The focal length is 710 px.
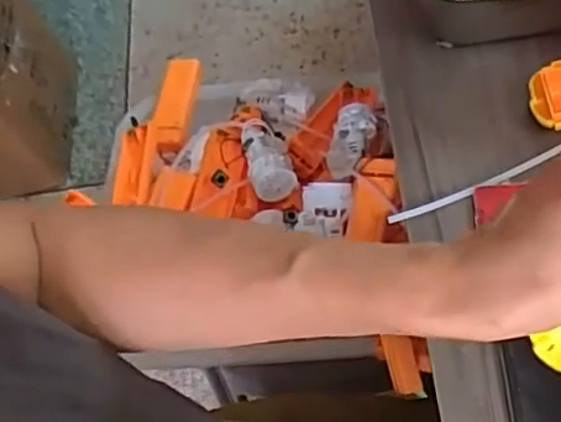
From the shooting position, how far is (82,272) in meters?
0.317

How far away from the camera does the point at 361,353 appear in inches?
22.76

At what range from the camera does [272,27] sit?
1.473 metres

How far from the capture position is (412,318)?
261 millimetres

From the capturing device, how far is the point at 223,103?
28.99 inches

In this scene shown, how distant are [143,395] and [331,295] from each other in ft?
0.348

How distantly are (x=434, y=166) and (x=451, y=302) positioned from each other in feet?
0.577

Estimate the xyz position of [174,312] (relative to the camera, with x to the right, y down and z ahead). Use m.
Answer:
(-0.043, 0.043, 0.312)

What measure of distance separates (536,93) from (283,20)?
111.6cm

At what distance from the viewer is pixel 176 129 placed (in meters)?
0.717

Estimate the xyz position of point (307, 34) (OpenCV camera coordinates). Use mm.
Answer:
(59, -344, 1454)

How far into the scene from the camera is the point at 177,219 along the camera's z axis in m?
0.330

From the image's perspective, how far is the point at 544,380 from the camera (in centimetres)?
32.8

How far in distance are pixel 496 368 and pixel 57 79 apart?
1.238m

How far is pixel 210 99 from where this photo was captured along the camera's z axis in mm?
740

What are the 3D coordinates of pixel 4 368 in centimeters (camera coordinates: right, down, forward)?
(-10.1, 6.0, 28.7)

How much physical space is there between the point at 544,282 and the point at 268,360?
1.271 ft

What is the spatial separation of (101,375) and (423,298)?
0.141 meters
